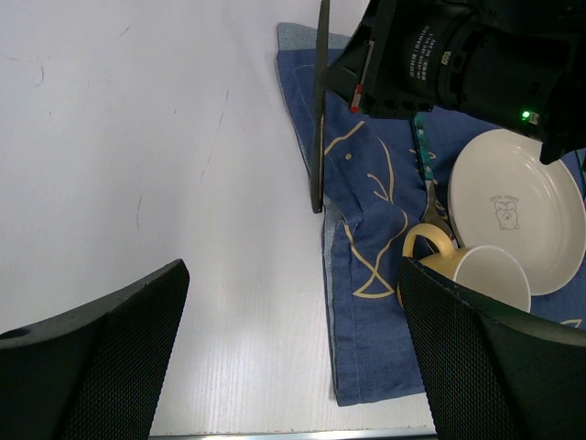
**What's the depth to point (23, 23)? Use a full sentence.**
The range from the camera to point (23, 23) is 32.4 cm.

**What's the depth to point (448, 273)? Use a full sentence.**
The range from the camera to point (448, 273) is 29.1 cm.

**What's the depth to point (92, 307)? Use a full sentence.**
The range from the camera to point (92, 307) is 9.5 cm.

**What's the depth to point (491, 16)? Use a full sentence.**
The range from the camera to point (491, 16) is 16.0 cm.

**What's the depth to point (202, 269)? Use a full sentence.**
The range from the camera to point (202, 269) is 32.7 cm.

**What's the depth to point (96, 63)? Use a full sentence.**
The range from the camera to point (96, 63) is 33.5 cm.

